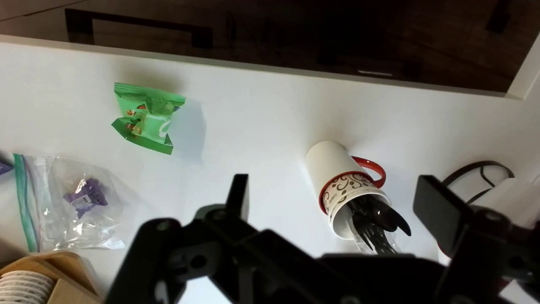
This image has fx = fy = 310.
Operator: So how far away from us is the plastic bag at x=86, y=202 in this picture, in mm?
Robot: I'd say 483 millimetres.
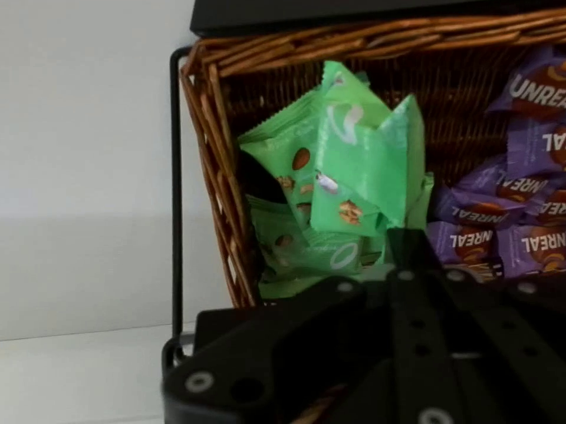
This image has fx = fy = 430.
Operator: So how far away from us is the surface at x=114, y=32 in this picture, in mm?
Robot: I'd say 257 millimetres.
